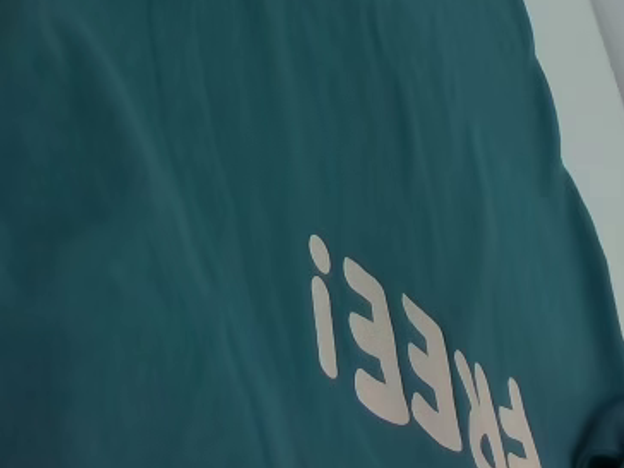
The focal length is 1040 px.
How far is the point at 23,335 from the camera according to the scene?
199 mm

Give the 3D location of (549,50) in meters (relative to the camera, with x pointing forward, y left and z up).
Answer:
(0.811, -0.181, 0.141)

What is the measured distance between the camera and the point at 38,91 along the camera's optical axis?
0.742 feet

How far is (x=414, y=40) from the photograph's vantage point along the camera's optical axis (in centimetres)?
51.5

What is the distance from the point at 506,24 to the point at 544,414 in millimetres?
316

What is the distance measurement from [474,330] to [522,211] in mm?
146

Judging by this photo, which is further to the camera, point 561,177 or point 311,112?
point 561,177

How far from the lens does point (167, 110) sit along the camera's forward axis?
0.282m

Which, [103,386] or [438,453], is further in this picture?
[438,453]

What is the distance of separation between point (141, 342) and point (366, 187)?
0.179 metres

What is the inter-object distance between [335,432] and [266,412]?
0.043 metres

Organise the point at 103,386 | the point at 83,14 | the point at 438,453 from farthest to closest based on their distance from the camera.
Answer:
the point at 438,453, the point at 83,14, the point at 103,386

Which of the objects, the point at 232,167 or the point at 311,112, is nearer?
the point at 232,167

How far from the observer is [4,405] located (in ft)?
0.620

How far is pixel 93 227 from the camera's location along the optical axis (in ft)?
0.751

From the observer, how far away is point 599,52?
3.360ft

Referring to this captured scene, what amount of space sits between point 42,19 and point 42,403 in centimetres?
8.7

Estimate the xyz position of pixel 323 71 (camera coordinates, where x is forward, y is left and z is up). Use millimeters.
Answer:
(401, -4, 63)

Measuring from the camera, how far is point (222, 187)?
0.972 feet

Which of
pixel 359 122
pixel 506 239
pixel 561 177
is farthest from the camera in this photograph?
pixel 561 177

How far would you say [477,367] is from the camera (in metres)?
0.426

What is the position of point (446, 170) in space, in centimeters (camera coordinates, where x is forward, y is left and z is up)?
(48.5, -6.2, 2.9)

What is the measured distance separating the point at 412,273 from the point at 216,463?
0.178 metres
